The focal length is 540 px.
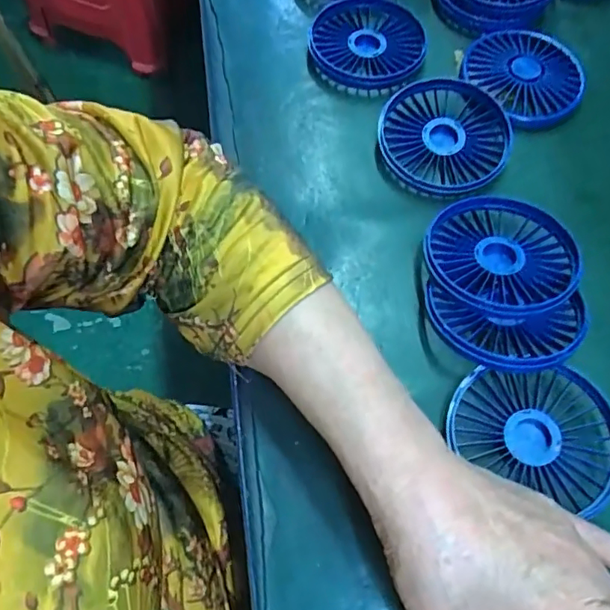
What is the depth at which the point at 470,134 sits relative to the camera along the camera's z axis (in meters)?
0.374

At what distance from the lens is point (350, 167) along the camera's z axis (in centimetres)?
37.8

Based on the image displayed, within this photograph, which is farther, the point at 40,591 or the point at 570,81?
the point at 570,81

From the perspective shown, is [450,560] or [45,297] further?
[45,297]

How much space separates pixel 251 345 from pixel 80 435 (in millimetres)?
85

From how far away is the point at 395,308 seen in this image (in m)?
0.330

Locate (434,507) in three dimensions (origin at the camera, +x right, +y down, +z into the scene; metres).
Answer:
(0.052, 0.081, 0.218)

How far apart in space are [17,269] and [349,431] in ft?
0.491

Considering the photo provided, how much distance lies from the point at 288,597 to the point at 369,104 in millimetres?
332

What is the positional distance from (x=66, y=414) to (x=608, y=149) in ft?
1.248

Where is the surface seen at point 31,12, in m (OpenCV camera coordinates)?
(-0.584, -0.624, 1.159)

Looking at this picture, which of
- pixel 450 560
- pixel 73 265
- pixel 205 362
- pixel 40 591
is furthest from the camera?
pixel 205 362

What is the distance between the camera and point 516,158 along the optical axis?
1.212 feet

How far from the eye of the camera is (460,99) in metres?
0.385

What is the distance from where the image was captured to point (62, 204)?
8.64 inches

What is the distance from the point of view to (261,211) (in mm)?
276

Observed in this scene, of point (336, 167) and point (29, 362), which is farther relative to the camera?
point (336, 167)

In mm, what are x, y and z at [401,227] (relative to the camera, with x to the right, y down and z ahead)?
(64, -51, 359)

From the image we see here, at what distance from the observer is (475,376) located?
0.989 ft

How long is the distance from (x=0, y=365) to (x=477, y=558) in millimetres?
192

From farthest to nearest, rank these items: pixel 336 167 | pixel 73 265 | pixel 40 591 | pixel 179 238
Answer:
1. pixel 336 167
2. pixel 179 238
3. pixel 73 265
4. pixel 40 591

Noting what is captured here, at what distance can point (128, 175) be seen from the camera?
25.2cm

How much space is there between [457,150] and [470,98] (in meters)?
0.042
